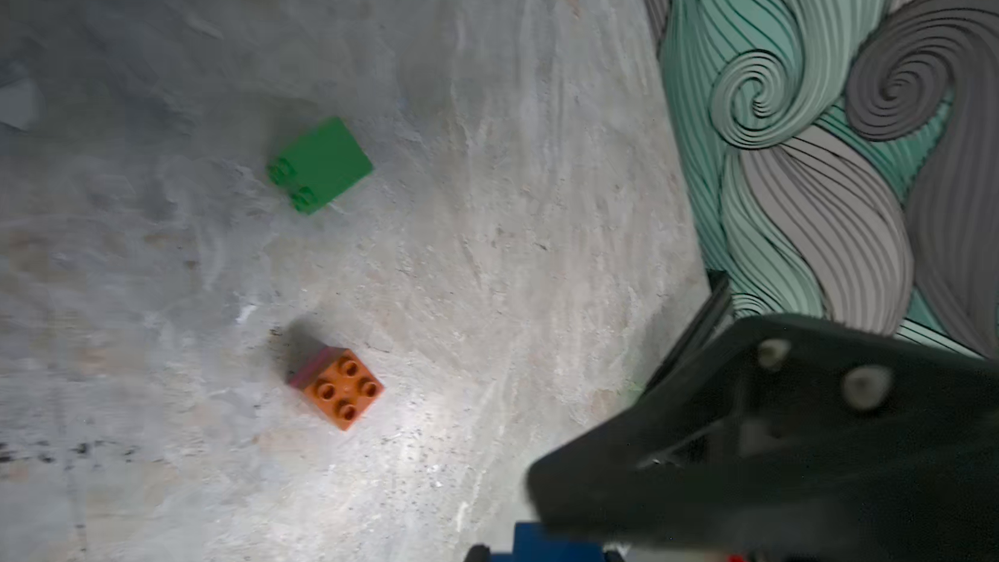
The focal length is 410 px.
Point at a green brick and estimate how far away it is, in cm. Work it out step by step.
Location: (322, 164)
Edges: (286, 190), (355, 140)
Apparent size = sqrt((355 - 286)^2 + (190 - 140)^2) = 85 px
True size: about 4.7 cm
Depth = focal length * true size / apparent size = 410 * 4.7 / 85 = 22.7 cm
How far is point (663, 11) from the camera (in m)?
0.551
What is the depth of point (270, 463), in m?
0.238
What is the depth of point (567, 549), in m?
0.086
